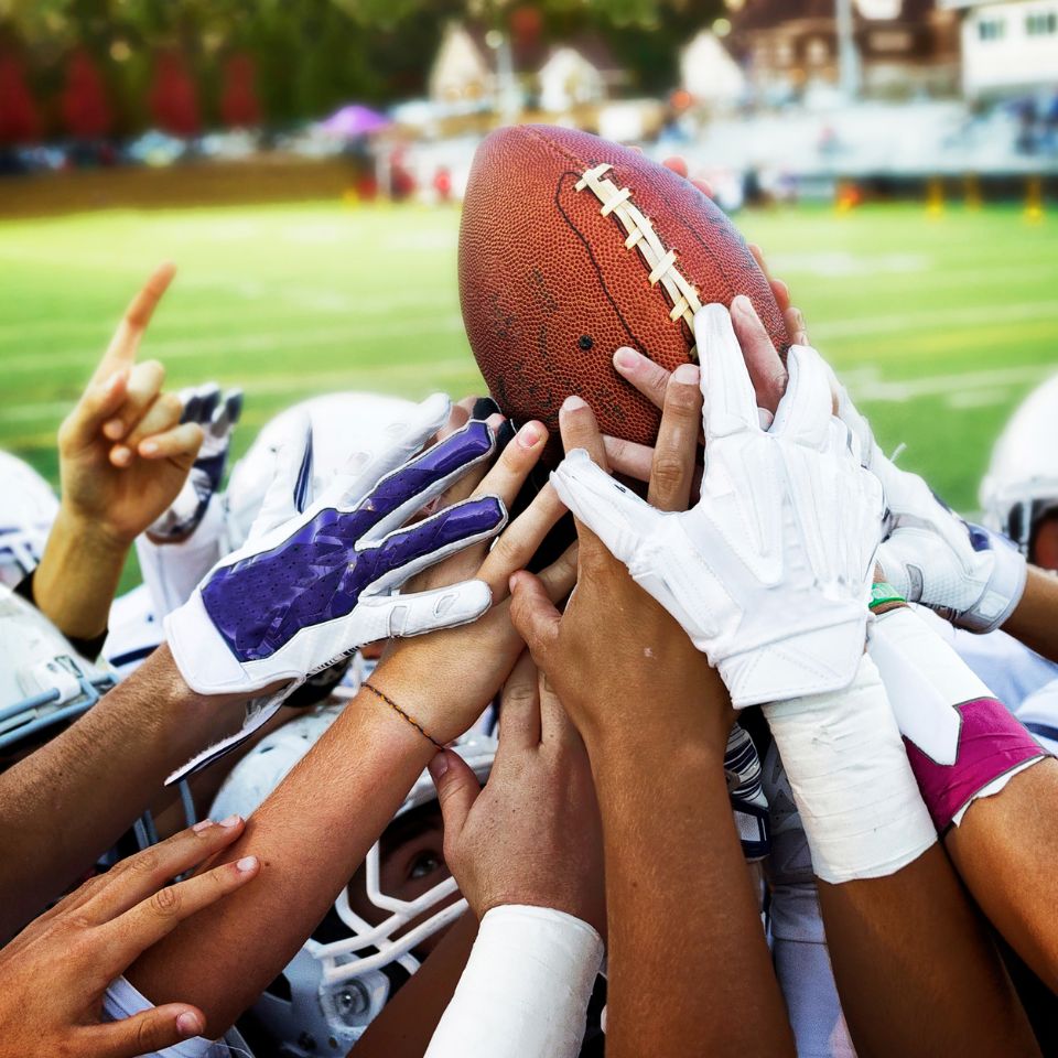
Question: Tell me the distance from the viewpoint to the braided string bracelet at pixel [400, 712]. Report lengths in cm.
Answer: It's 101.5 cm away.

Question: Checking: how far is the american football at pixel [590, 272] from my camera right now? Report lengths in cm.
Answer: Roughly 104.3 cm.

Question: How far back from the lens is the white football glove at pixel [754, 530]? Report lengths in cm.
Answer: 90.5 cm, roughly.

